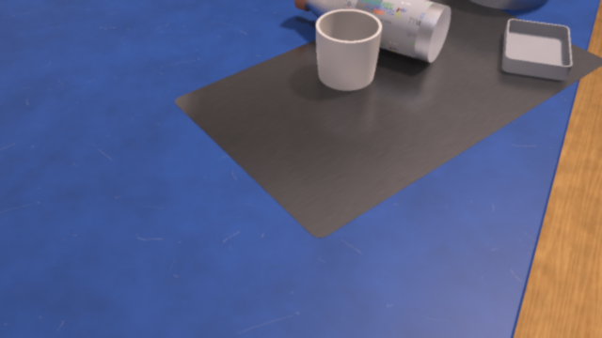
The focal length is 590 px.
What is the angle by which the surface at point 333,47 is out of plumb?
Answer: 1 degree
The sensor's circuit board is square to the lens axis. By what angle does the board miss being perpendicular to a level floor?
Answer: 43 degrees
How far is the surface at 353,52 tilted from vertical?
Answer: 2 degrees
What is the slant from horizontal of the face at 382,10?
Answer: 44 degrees
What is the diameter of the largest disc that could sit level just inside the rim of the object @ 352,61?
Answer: 6 centimeters
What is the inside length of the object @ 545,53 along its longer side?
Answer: 8 centimeters
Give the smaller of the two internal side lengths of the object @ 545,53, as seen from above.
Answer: 6 centimeters
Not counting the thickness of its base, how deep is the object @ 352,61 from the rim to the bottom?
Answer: 5 centimeters
